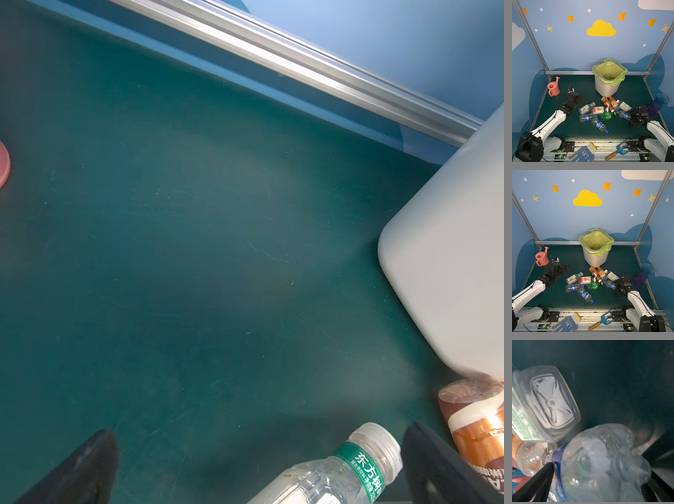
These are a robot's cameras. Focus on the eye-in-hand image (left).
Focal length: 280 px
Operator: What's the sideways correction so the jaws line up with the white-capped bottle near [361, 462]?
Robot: About 0.078 metres right, I think.
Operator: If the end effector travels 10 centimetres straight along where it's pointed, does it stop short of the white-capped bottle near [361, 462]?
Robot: No
